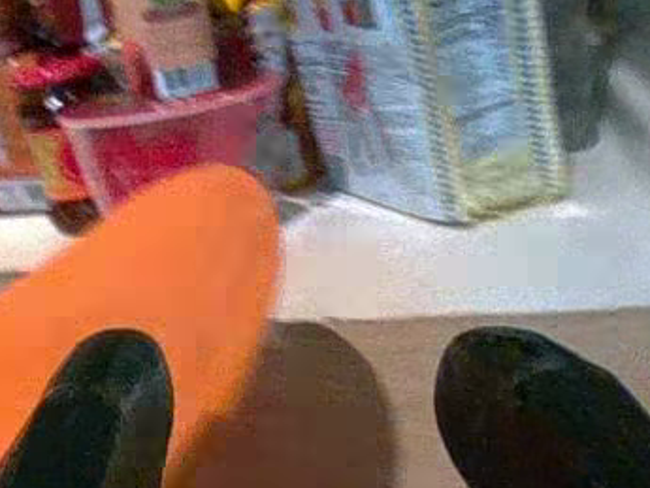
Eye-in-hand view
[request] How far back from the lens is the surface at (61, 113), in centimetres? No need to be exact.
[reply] around 42 centimetres
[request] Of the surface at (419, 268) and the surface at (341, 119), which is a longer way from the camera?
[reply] the surface at (341, 119)
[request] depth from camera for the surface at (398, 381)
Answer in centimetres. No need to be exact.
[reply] around 26 centimetres
